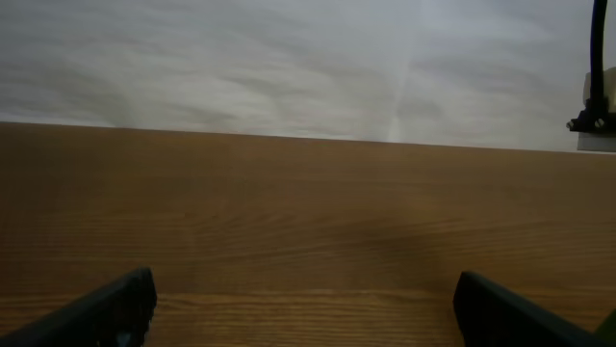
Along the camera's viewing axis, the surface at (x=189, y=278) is 30.8 cm out.
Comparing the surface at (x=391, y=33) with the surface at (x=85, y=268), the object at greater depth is the surface at (x=391, y=33).
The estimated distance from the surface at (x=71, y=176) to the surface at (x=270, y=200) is 28.4 cm.
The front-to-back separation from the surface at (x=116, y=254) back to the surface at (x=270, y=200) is 11.3 cm.
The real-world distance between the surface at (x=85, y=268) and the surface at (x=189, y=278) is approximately 10.3 cm.
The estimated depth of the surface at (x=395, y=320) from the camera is 29.2 cm.
